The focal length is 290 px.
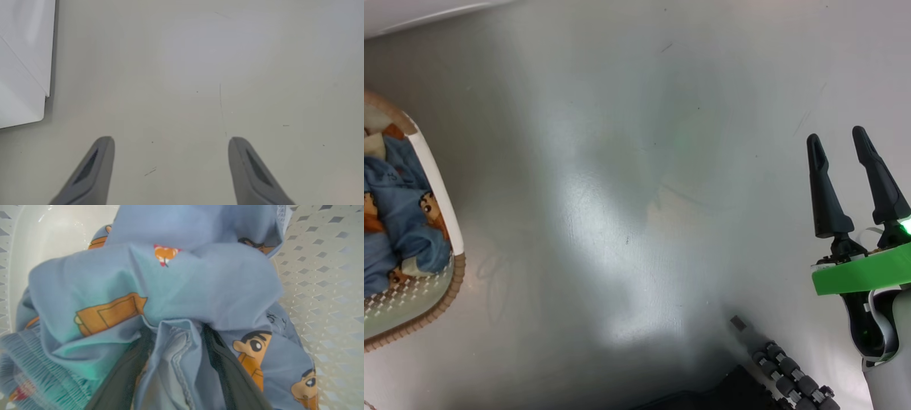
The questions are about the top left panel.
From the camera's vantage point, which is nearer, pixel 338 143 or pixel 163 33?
pixel 338 143

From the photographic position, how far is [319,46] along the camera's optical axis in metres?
0.458

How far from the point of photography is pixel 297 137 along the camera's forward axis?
0.386 metres

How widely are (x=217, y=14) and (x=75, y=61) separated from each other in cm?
25.4

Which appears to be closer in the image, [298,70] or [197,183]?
[197,183]

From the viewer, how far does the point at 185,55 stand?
1.533 feet

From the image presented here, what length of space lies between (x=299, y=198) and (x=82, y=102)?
0.317 metres

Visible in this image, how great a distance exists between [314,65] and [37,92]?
0.390 metres

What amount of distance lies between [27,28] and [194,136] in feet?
0.855

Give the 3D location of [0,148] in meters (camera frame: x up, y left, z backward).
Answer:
(-0.067, 0.261, -0.400)

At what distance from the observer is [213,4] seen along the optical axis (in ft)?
1.717

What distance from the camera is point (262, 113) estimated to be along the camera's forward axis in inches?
15.99

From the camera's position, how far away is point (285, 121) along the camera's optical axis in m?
0.398

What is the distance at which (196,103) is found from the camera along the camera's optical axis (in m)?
0.420

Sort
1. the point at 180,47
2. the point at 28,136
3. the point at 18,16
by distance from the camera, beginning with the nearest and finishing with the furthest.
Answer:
the point at 18,16 → the point at 28,136 → the point at 180,47

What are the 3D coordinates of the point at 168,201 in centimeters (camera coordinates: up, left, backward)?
(-11.9, 1.7, -35.3)

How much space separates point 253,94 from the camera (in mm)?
423

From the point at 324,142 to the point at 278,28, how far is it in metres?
0.200

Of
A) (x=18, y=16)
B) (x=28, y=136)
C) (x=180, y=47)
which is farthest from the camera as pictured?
(x=180, y=47)

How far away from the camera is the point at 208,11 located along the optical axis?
0.515 meters

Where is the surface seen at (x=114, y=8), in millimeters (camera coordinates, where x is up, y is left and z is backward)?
(173, 128, -536)

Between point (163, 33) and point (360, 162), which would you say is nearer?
point (360, 162)

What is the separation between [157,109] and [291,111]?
0.601 ft
